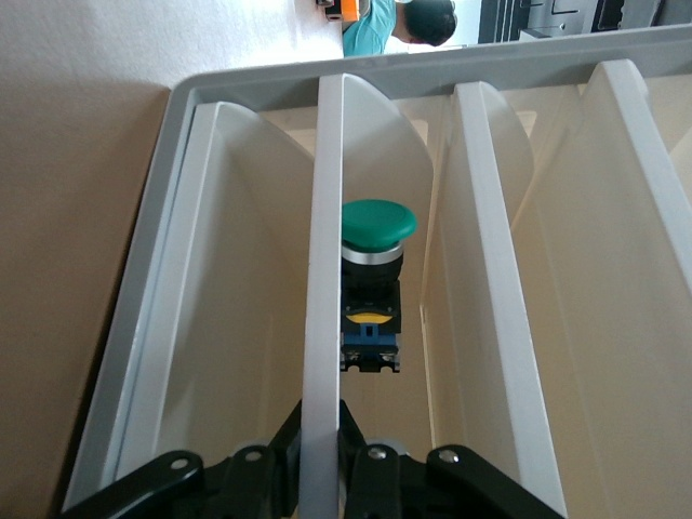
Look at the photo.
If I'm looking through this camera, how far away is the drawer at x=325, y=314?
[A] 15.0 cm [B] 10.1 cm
[A] 15.0 cm
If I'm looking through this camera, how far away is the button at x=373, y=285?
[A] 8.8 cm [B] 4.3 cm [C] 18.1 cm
[C] 18.1 cm
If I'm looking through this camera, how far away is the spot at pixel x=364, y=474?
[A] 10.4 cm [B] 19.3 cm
[A] 10.4 cm
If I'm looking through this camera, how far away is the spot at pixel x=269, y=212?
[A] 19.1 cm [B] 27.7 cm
[B] 27.7 cm
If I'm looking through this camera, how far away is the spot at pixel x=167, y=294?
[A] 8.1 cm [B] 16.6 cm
[B] 16.6 cm
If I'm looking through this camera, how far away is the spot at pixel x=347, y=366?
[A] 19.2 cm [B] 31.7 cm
[A] 19.2 cm
